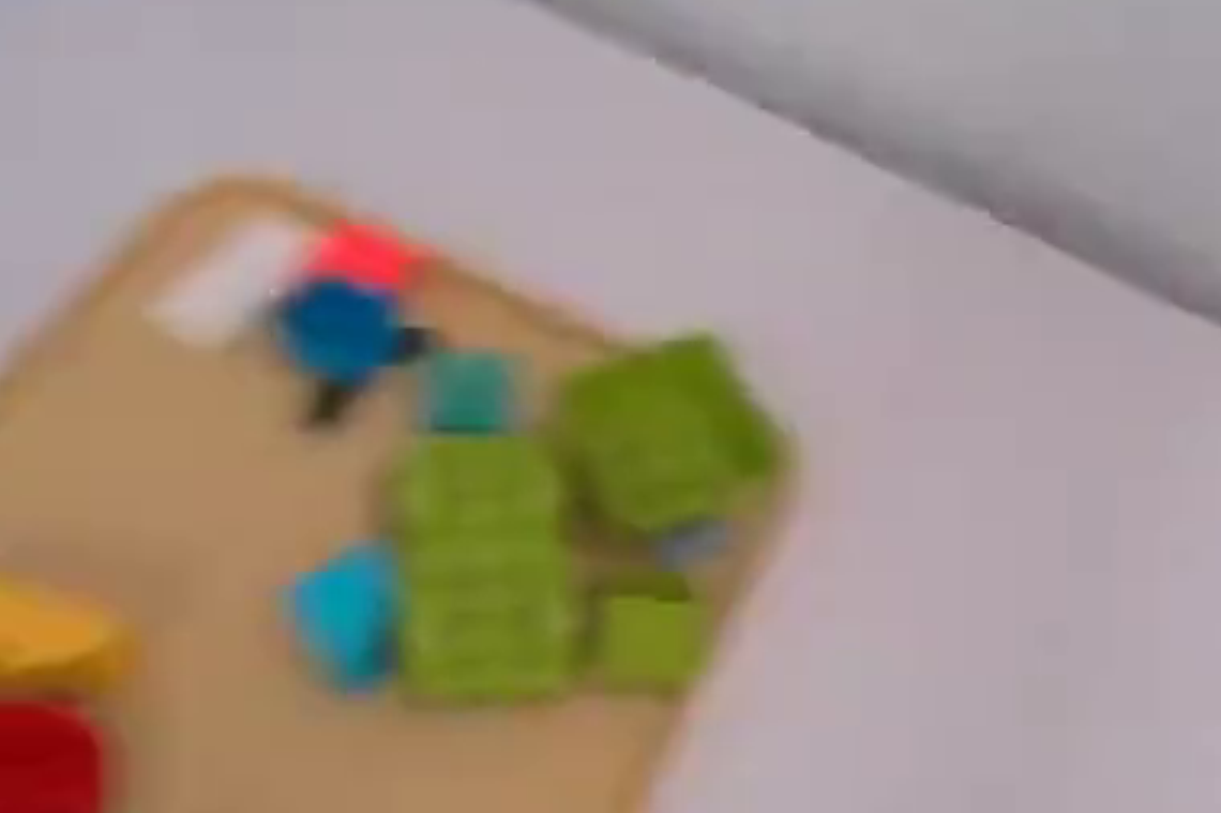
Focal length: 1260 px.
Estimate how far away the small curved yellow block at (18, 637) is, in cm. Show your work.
Real size ≈ 3.1 cm
Opposite edges: (3, 689), (33, 587)
Apparent size = √((33 - 3)² + (689 - 587)²) = 106 px
Depth = focal length · real size / apparent size = 1260 · 3.1 / 106 = 36.8 cm
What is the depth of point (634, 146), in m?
0.556
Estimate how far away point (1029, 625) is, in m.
0.467
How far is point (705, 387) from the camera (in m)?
0.441
